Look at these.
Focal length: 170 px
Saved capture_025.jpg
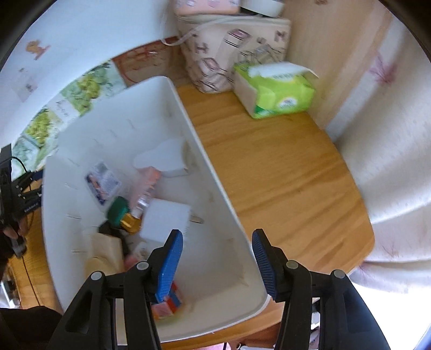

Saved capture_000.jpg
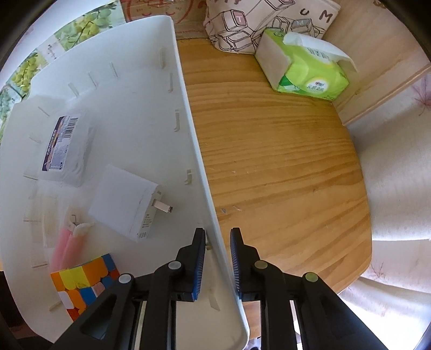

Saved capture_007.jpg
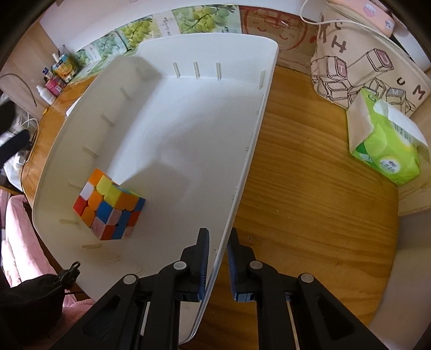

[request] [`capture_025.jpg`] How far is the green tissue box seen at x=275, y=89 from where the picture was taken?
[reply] 221 mm
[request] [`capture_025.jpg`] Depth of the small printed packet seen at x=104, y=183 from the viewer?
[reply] 202 mm
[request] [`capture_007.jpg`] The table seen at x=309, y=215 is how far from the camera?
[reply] 188 mm
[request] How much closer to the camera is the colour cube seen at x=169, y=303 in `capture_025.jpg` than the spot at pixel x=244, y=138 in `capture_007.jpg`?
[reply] 59 mm
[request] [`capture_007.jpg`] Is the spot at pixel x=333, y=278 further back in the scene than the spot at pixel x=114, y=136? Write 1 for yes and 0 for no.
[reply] 0
